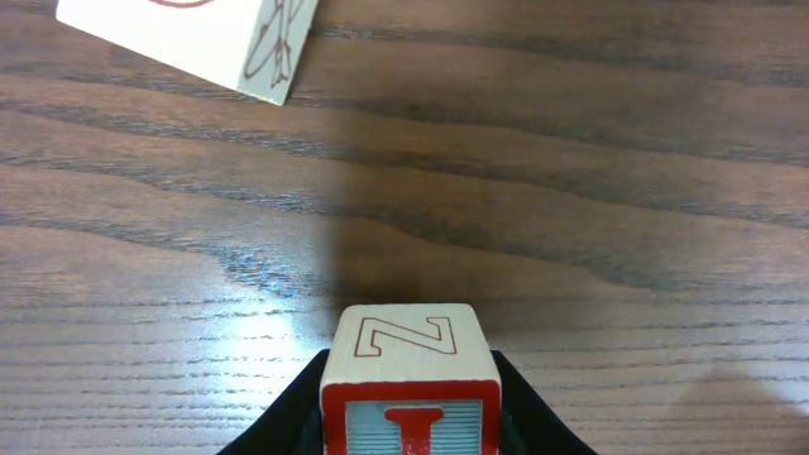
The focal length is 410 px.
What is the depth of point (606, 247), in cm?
10.2
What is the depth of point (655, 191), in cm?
9.9
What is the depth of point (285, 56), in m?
0.082
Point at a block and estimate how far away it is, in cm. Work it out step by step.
Pixel: (411, 378)
Edges: (321, 379), (499, 379)
Apparent size = 499 - 321 = 178 px
Physical size ~ 2.9 cm
Distance from the camera = focal length * physical size / apparent size = 410 * 2.9 / 178 = 6.7 cm
